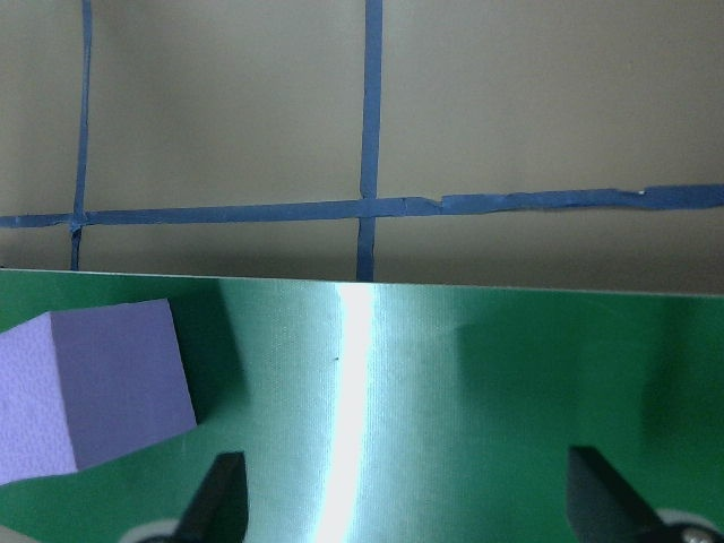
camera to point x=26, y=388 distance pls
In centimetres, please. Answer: From the viewpoint of this photo, point x=26, y=388 is 20.9 cm away.
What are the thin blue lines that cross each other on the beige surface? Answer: They look like strips of blue tape.
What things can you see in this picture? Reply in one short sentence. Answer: I can see a purple block, a shiny green surface, a beige surface with blue tape on it, and the dark tips of a gripper.
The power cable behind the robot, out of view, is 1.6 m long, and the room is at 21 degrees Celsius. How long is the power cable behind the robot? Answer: The power cable is 1.6 m long.
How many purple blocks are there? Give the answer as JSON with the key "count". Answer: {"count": 1}
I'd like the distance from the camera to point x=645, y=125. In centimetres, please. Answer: Point x=645, y=125 lies at roughly 22.4 cm from the camera.
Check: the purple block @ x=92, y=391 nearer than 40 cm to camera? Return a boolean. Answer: true
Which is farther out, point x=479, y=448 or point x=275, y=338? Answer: Comparing point x=275, y=338 and point x=479, y=448, the more distant object is point x=275, y=338.
